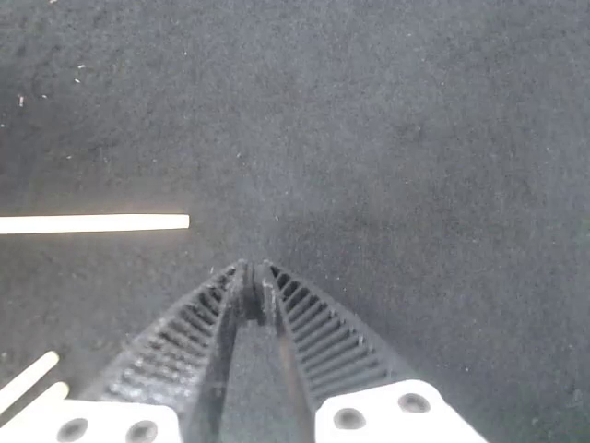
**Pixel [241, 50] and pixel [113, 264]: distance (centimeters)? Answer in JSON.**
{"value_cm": 9.2}

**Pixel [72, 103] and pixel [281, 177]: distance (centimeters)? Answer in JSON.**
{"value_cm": 8.3}

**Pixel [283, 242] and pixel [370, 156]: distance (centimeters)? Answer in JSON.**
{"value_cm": 4.5}

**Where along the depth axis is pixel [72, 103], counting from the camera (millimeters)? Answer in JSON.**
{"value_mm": 157}

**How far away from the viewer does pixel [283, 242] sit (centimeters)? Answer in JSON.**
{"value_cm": 15.0}

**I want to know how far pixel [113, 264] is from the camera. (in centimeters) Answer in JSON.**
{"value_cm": 15.0}

